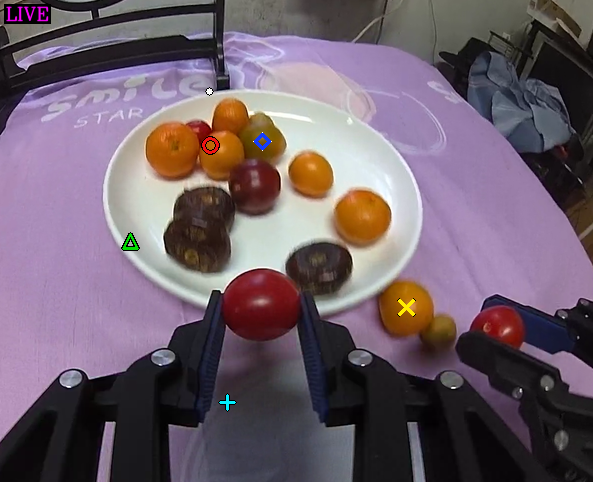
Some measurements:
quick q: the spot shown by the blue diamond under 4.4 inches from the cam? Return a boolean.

false

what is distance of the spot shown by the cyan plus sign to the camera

around 6.2 inches

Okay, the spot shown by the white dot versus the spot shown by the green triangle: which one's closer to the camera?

the spot shown by the green triangle

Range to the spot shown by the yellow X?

around 7.3 inches

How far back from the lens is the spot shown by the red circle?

around 8.9 inches

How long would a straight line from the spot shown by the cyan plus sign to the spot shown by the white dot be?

around 13.6 inches

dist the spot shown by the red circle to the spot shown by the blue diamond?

around 1.8 inches

